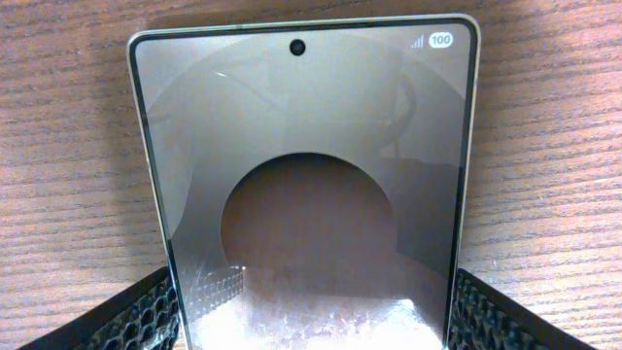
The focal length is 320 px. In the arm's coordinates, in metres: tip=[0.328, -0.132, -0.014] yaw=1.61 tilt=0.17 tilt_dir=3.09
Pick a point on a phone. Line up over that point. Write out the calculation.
Phone: at (305, 116)
Spot straight below the gripper: (310, 287)
Gap right in the image: about -0.001 m
Gap up in the image: about 0.052 m
Image right, in the arm's axes = (cos(yaw), sin(yaw)) = (cos(1.61), sin(1.61)) = (-0.039, 0.999)
Image up, in the arm's axes = (-sin(yaw), cos(yaw)) = (-0.999, -0.039)
Move = gap right * image right + gap up * image up = -0.001 * (-0.039, 0.999) + 0.052 * (-0.999, -0.039) = (-0.052, -0.003) m
Goal = tip + move = (0.328, -0.132) + (-0.052, -0.003) = (0.276, -0.135) m
Length of the move = sqrt((-0.052)^2 + (-0.003)^2) = 0.052 m
Lined up to begin with (within 0.02 m)? 0.052 >= 0.02, so no
